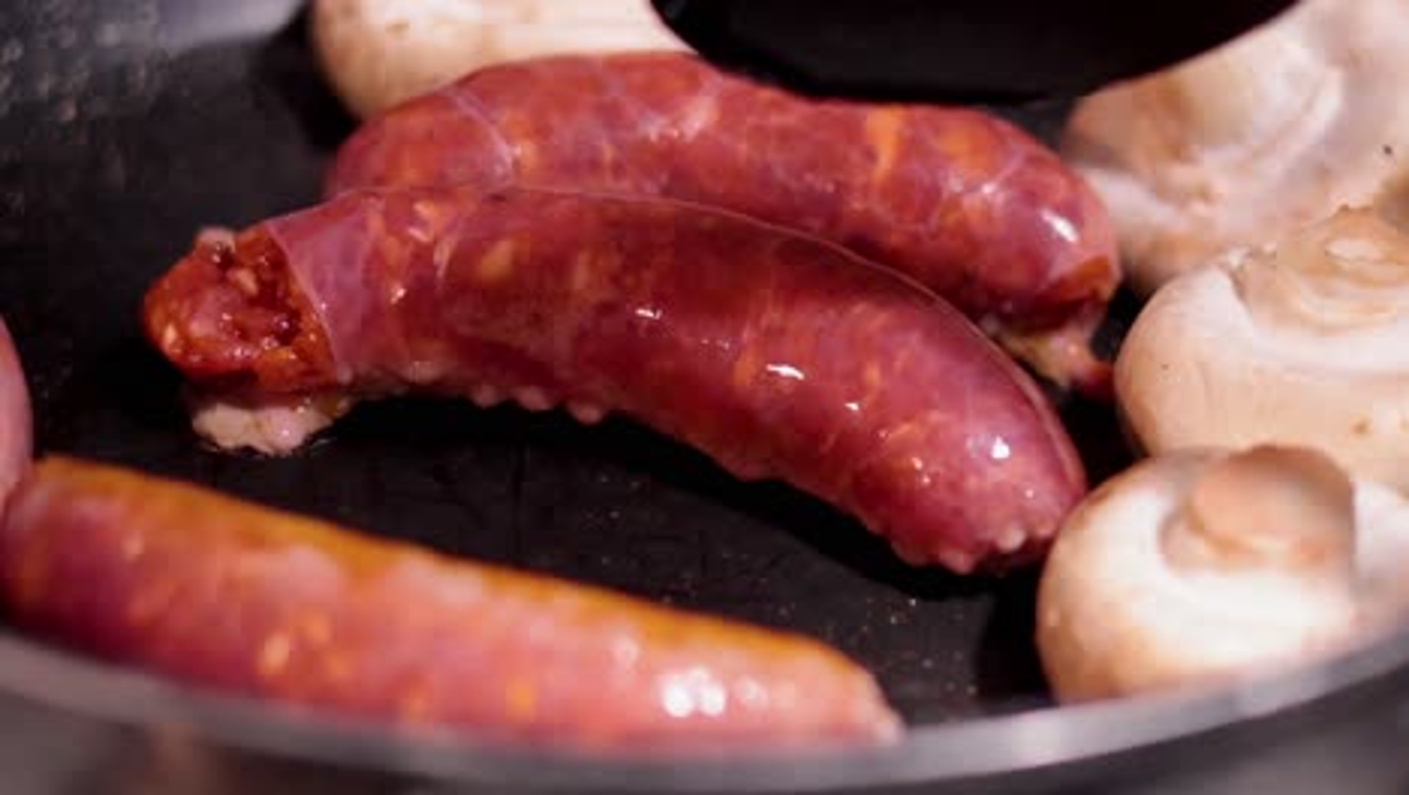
dist the sausage at 642,350 to the mushroom stem at 1269,516 = 77 mm
real length of the sausage at 642,350 = 104 mm
the sausage at 642,350_width = 25 mm
